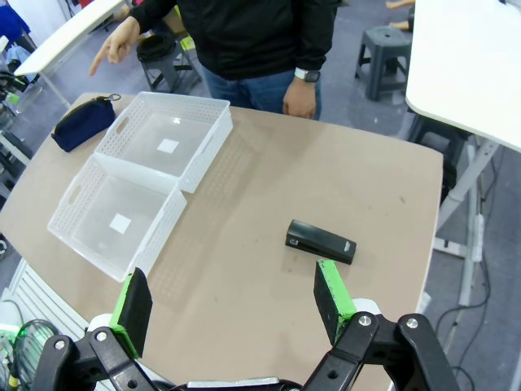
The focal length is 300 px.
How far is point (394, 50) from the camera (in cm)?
148.3
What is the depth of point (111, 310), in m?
0.507
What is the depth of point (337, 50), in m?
2.126
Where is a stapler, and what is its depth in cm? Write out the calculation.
Location: (321, 241)
Endpoints: (288, 231), (354, 252)
Span in pixels = sqrt((354 - 288)**2 + (252 - 231)**2) = 69 px
Physical span ~ 11.2 cm
Distance from the camera = focal length * physical span / span in pixels = 300 * 11.2 / 69 = 48.7 cm
